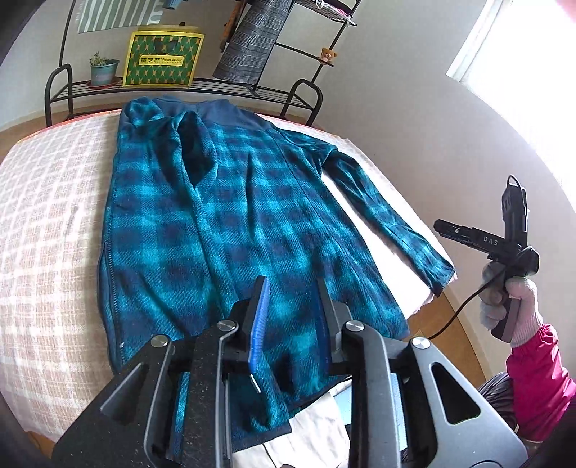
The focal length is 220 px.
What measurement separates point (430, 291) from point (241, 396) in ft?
1.338

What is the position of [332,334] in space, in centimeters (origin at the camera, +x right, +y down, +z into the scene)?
(1.6, 3.9, 7.5)

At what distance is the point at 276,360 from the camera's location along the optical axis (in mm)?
186

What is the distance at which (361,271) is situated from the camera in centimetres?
30.9

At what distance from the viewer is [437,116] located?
0.913 meters

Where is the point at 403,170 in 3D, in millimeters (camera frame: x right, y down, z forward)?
(685, -347, 1168)

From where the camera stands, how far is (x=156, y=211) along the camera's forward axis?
0.235 m

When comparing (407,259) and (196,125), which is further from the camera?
(407,259)

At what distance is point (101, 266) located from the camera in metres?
0.160

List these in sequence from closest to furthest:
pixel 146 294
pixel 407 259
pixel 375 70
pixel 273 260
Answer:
pixel 146 294, pixel 273 260, pixel 407 259, pixel 375 70

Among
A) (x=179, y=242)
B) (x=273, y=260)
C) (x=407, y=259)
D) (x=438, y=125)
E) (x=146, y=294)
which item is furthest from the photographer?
(x=438, y=125)

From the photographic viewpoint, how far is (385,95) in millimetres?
1135

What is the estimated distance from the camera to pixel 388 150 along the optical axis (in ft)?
3.988

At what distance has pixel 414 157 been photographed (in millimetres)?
1093

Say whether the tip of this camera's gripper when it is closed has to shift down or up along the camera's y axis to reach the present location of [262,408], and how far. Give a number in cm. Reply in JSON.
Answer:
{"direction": "down", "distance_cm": 12.3}

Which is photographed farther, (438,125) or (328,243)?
(438,125)

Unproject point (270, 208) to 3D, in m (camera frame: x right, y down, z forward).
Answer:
(-0.027, -0.029, 0.334)

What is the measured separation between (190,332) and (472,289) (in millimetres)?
1305

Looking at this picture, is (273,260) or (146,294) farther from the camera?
(273,260)

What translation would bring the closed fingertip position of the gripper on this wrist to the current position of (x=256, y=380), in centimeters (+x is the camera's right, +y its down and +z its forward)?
(-2.8, 9.6, 2.6)

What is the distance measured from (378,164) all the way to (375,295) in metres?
1.212

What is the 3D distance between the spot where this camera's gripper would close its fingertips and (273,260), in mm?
146

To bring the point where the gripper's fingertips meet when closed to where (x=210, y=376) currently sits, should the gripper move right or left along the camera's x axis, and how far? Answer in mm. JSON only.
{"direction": "left", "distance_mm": 22}

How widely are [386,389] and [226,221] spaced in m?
0.267

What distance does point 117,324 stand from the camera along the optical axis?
0.138 metres

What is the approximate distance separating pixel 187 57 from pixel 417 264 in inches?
43.11

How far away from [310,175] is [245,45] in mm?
704
